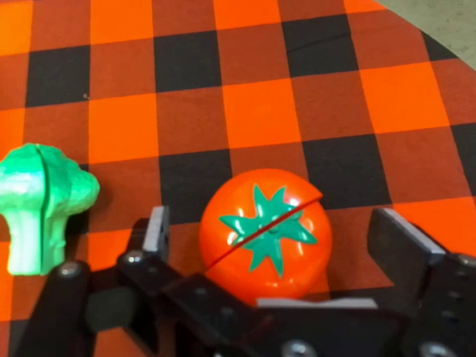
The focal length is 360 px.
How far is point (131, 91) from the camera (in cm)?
22.2
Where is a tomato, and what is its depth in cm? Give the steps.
Pixel: (265, 256)
Opposite edges: (200, 246), (329, 225)
Size in the image = √((329 − 200)² + (246 − 225)²) = 131 px
Real size ≈ 5.4 cm
Distance = focal length × real size ÷ size in the image = 360 × 5.4 ÷ 131 = 14.8 cm
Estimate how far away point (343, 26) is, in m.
0.224
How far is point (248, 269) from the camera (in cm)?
14.3
